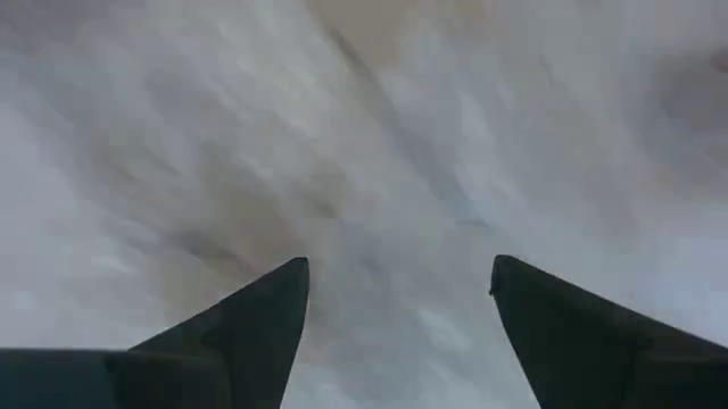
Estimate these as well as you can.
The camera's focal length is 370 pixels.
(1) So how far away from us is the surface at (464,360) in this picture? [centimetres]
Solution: 14.1
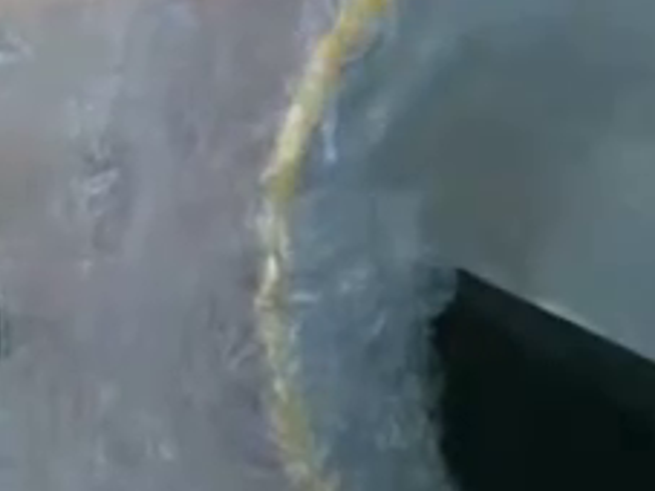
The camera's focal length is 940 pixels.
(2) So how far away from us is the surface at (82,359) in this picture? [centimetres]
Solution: 17.2
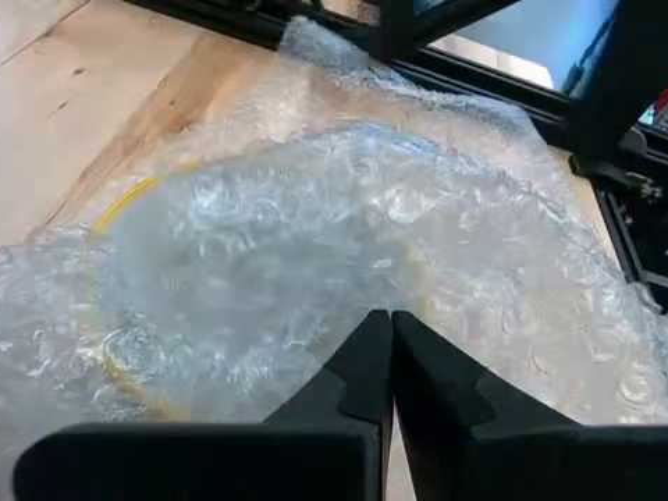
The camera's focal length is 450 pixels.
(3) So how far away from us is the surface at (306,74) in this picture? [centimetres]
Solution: 36.9
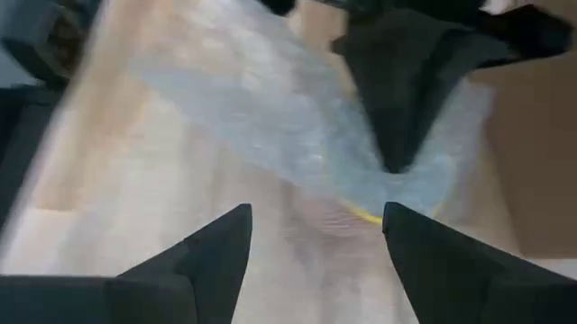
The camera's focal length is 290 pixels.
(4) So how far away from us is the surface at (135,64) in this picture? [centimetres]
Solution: 26.3
